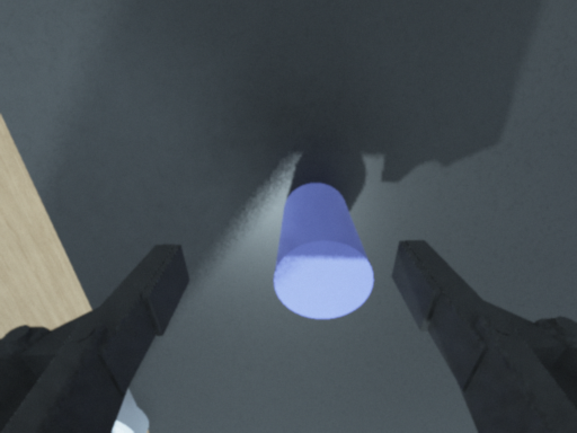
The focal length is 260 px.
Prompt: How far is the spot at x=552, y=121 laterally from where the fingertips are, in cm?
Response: It comes to 13.3 cm right.

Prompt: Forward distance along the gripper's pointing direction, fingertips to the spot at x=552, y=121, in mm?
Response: It's 56 mm.

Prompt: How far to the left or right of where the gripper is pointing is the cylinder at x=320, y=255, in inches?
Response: Estimate: 0.4 in right.

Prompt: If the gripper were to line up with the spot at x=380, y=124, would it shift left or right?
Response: Right for the spot at x=380, y=124.

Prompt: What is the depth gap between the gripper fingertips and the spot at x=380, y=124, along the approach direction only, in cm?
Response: That'd be 6.0 cm.

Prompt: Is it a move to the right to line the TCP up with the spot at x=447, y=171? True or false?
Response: True

